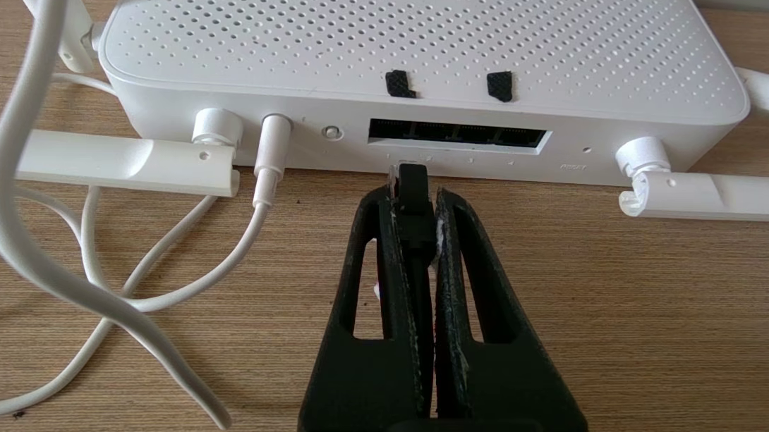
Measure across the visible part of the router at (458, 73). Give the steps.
Real size ~ 19.5 cm
Opposite edges: (106, 73), (736, 73)
Size in pixels = 736 - 106 = 630 px
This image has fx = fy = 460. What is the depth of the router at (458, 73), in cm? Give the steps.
Distance from the camera = focal length * real size / size in pixels = 460 * 19.5 / 630 = 14.2 cm
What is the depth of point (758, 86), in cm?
15.5
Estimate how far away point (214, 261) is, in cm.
13.5
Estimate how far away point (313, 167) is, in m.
0.151
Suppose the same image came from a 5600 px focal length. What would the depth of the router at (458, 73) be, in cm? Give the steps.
Distance from the camera = focal length * real size / size in pixels = 5600 * 19.5 / 630 = 173.3 cm
